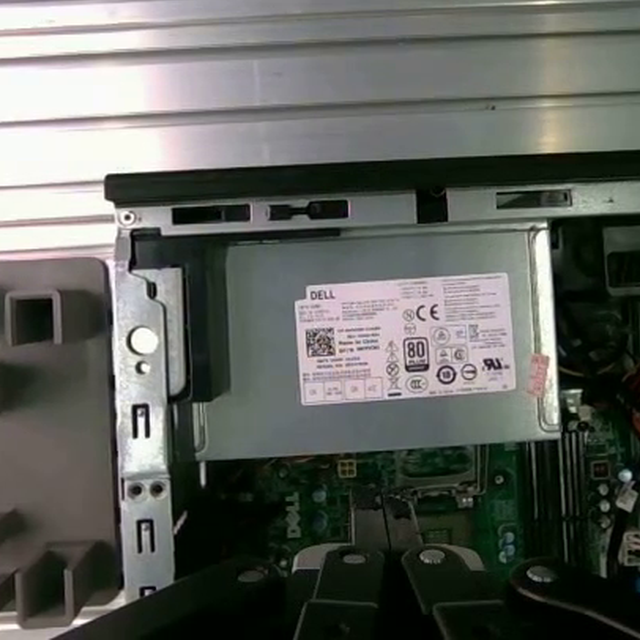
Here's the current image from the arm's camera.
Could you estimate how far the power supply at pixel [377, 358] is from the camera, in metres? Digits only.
0.222
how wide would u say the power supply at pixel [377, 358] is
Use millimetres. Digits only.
90
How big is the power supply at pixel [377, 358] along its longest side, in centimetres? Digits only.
15.0
